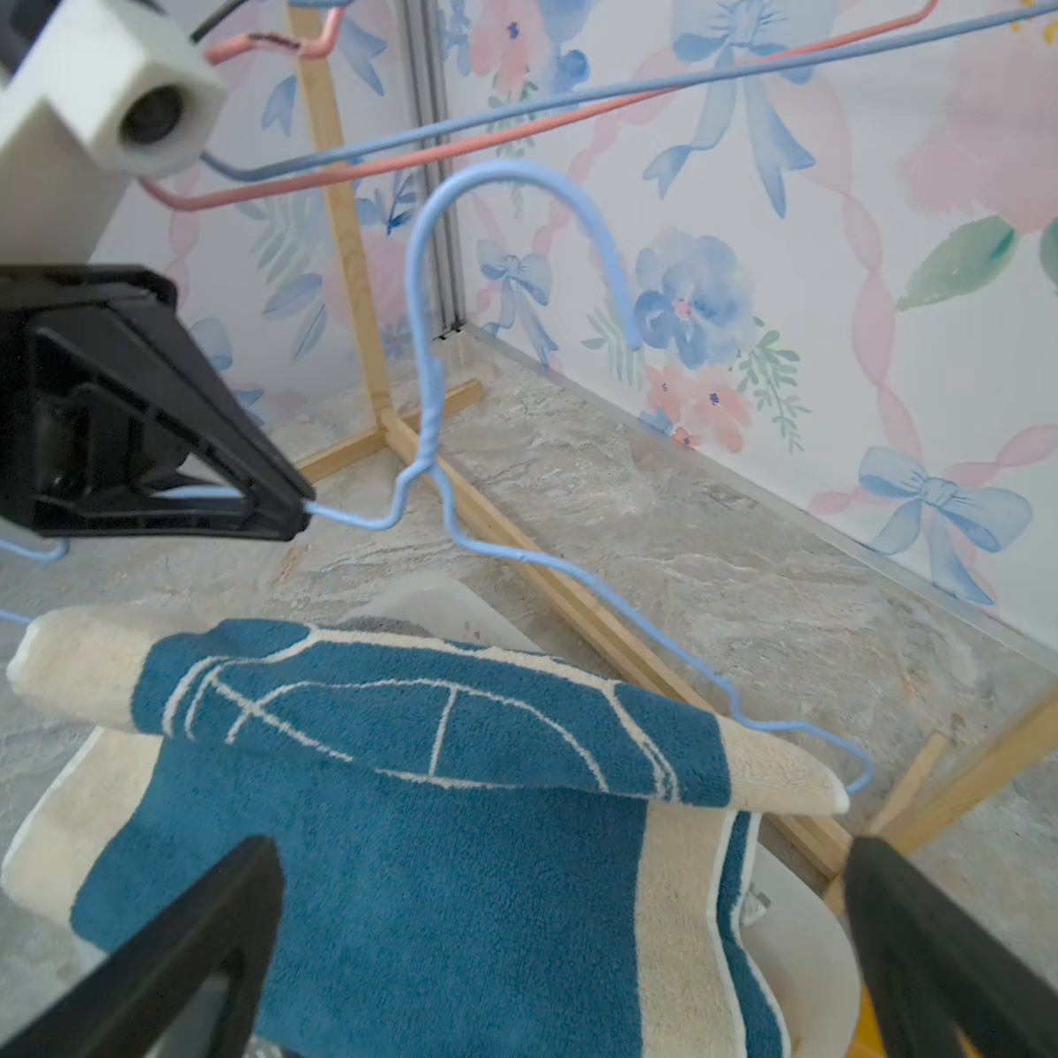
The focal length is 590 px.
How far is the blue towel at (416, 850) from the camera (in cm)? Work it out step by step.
True span ≈ 34.4 cm
Edge pixels: (31, 815), (746, 880)
Apparent span = √((746 − 31)² + (880 − 815)²) = 718 px
Distance = focal length × true span ÷ apparent span = 590 × 34.4 ÷ 718 = 28.3 cm
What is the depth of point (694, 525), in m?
0.626
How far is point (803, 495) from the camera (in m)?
0.664
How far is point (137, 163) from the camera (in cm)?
15.6
